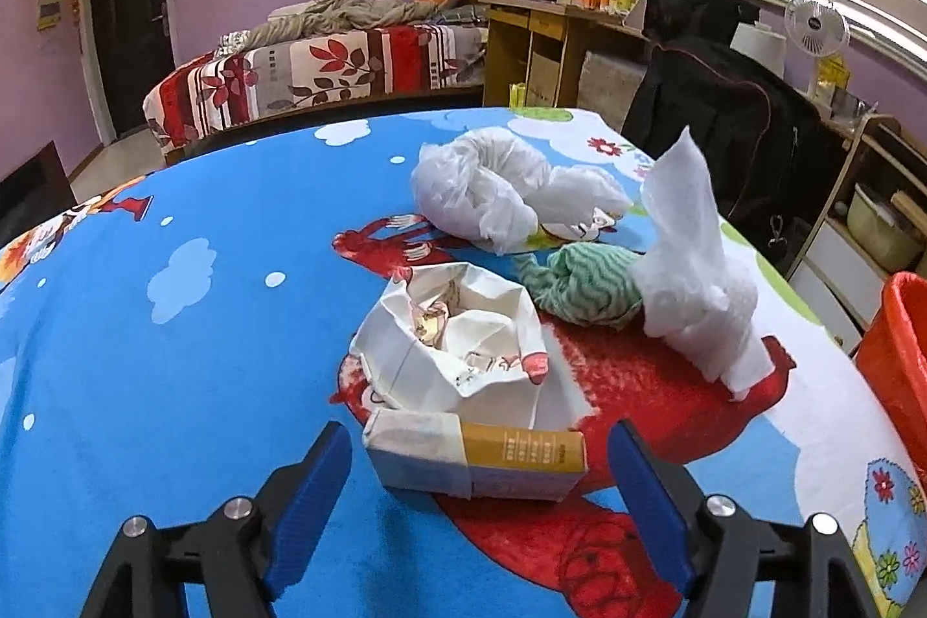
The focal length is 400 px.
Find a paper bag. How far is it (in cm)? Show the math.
Position in the image: (450, 338)
Endpoints: (362, 323), (546, 356)
Apparent span = √((546 - 362)² + (356 - 323)²) = 187 px
True span ≈ 6.8 cm
Distance = focal length × true span / apparent span = 400 × 6.8 / 187 = 14.5 cm
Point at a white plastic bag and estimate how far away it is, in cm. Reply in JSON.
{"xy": [486, 186], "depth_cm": 18.8}
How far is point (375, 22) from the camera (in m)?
1.94
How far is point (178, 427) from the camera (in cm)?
13.9
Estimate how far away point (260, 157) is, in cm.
32.0
